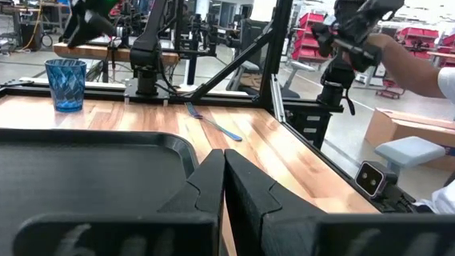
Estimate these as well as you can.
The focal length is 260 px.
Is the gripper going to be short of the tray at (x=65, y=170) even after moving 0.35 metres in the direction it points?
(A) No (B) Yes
A
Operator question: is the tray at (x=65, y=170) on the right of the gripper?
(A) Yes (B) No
B
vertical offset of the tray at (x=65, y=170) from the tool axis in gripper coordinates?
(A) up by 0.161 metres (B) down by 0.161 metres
B
